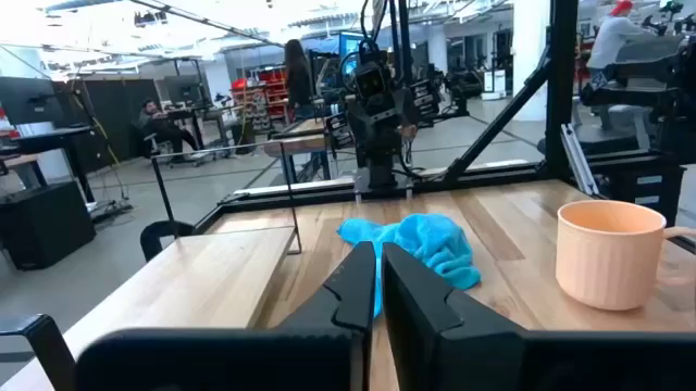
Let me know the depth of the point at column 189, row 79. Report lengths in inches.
Looks like 176.0 in.
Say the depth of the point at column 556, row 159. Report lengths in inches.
28.5 in or so.
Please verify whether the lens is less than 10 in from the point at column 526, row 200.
no
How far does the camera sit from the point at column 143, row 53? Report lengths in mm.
4342 mm or so.
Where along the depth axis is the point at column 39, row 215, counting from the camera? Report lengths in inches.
Its depth is about 109.4 in.
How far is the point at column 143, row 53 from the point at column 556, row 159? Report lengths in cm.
roughly 501.1 cm
